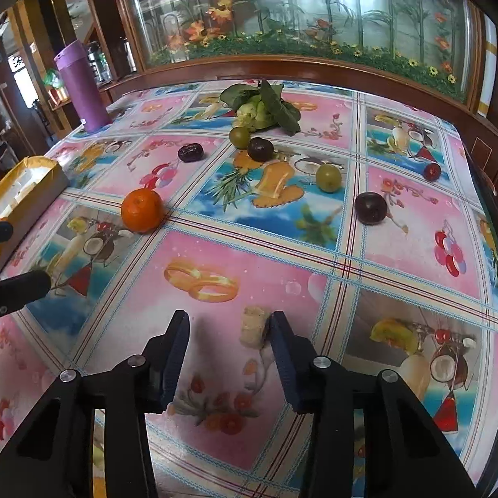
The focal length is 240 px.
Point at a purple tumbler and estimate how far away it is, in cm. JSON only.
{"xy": [82, 88], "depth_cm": 31.9}
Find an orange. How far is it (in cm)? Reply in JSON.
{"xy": [143, 210], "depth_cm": 16.7}
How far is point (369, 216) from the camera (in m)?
0.151
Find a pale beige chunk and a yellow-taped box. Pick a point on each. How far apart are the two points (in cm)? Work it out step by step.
Pale beige chunk: pixel (254, 326), depth ≈ 11.5 cm
Yellow-taped box: pixel (36, 191), depth ≈ 22.0 cm
Gap across the image ≈ 28.3 cm
Depth gap = 22.0 − 11.5 = 10.5 cm
Straight-line distance = √(gap across the image² + depth gap²) = √(28.3² + 10.5²) = 30.2 cm
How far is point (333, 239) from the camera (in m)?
0.157
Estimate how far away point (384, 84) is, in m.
0.629
